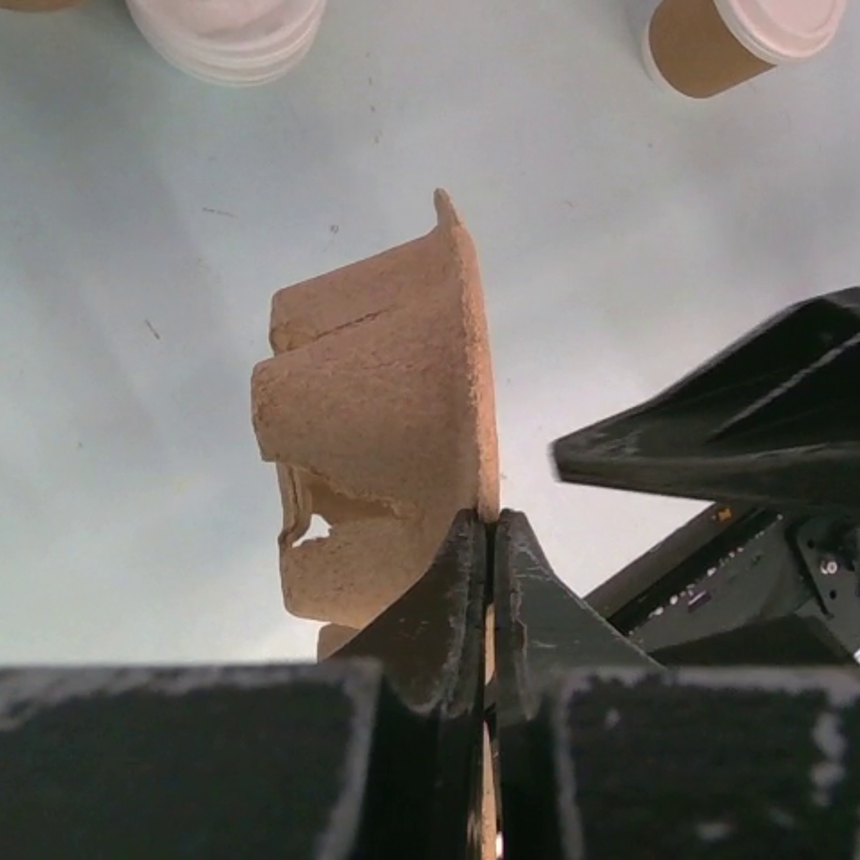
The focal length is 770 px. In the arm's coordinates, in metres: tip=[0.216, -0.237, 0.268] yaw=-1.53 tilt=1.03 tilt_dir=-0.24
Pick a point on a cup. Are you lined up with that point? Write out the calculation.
Cup: at (715, 40)
Where the gripper would land if lowered vertically: (281, 509)
Offset right in the picture ≈ 0.222 m
Offset up in the picture ≈ 0.262 m
Picture right, in the arm's axes = (cos(yaw), sin(yaw)) = (cos(-1.53), sin(-1.53)) = (0.041, -0.999)
Picture up, in the arm's axes = (-sin(yaw), cos(yaw)) = (0.999, 0.041)
Move = offset right × picture right + offset up × picture up = 0.222 × (0.041, -0.999) + 0.262 × (0.999, 0.041) = (0.271, -0.211) m
Goal = tip + move = (0.216, -0.237) + (0.271, -0.211) = (0.487, -0.448) m
Length of the move = √(0.271² + (-0.211)²) = 0.343 m
Lined up (within 0.02 m)? 0.343 ≥ 0.02, so no
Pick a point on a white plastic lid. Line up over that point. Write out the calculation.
White plastic lid: at (778, 43)
Where the gripper would land if lowered vertically: (281, 509)
Offset right in the picture ≈ 0.240 m
Offset up in the picture ≈ 0.249 m
Picture right, in the arm's axes = (cos(yaw), sin(yaw)) = (cos(-1.53), sin(-1.53)) = (0.041, -0.999)
Picture up, in the arm's axes = (-sin(yaw), cos(yaw)) = (0.999, 0.041)
Move = offset right × picture right + offset up × picture up = 0.240 × (0.041, -0.999) + 0.249 × (0.999, 0.041) = (0.259, -0.230) m
Goal = tip + move = (0.216, -0.237) + (0.259, -0.230) = (0.475, -0.467) m
Length of the move = √(0.259² + (-0.230)²) = 0.346 m
Lined up before the move (within 0.02 m)? 0.346 ≥ 0.02, so no
